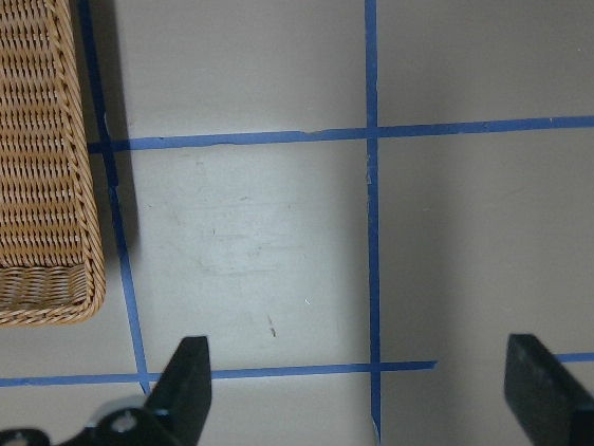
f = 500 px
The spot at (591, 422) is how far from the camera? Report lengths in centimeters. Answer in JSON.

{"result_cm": 9.8}

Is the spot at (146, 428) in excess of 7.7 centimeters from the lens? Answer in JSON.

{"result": true}

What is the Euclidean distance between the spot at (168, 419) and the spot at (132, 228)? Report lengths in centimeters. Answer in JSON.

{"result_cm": 38.0}

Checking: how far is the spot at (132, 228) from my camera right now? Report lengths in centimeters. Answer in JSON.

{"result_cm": 46.7}

